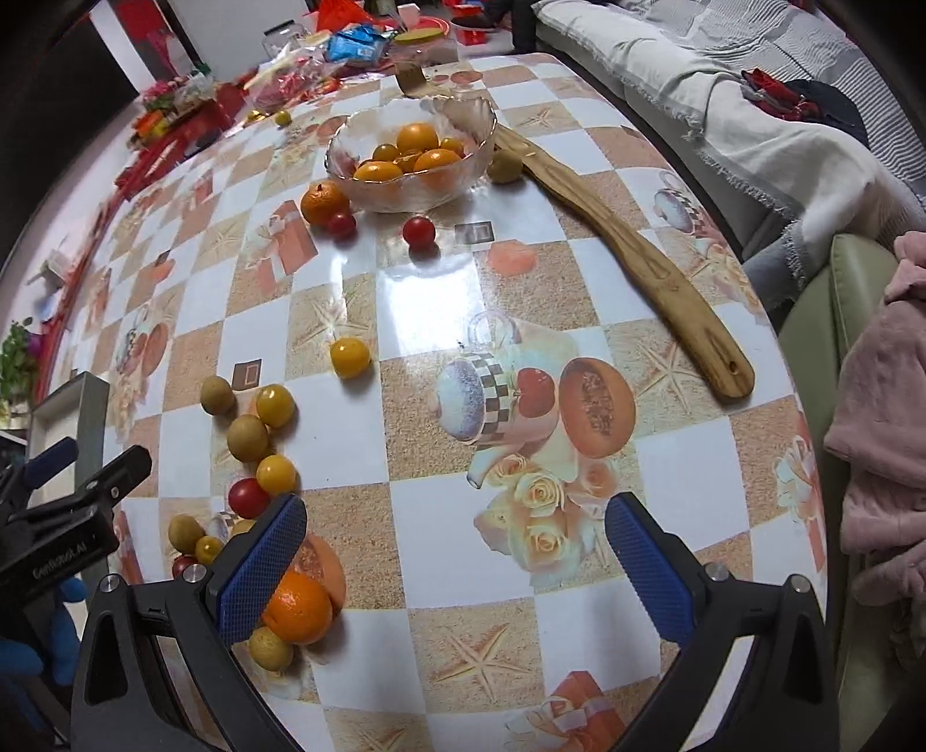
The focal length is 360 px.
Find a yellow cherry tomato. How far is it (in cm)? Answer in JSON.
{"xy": [351, 357], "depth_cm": 18.2}
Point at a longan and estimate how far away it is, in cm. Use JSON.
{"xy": [271, 648], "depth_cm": 13.3}
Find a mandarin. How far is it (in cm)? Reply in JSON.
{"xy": [323, 203], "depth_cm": 21.6}
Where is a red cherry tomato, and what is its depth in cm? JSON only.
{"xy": [342, 226], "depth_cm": 22.0}
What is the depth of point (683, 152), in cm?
70.2
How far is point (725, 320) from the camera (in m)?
0.169
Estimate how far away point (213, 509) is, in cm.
18.1
